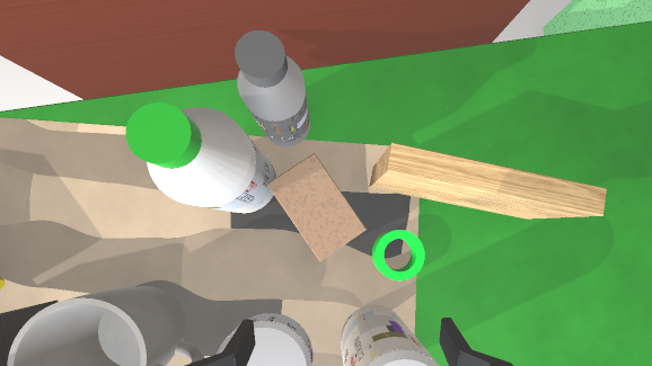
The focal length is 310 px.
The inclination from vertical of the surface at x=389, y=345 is 0 deg.
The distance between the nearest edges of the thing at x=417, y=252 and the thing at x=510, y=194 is 37 mm.
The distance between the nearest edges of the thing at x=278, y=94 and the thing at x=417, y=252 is 125 mm.
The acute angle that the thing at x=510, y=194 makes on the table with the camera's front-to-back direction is 80 deg.
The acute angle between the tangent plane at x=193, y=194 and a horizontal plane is 59 deg.
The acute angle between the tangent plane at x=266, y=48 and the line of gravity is 90 deg.
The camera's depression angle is 82 deg.
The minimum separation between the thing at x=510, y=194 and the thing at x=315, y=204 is 32 mm.
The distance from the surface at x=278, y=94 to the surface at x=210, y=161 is 69 mm.
